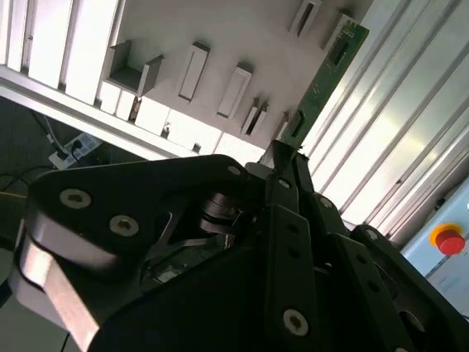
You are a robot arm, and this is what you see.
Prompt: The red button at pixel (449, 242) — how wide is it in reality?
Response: 2.8 centimeters

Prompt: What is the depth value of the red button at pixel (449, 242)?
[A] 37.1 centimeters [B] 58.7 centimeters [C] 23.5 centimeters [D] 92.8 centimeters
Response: [A] 37.1 centimeters

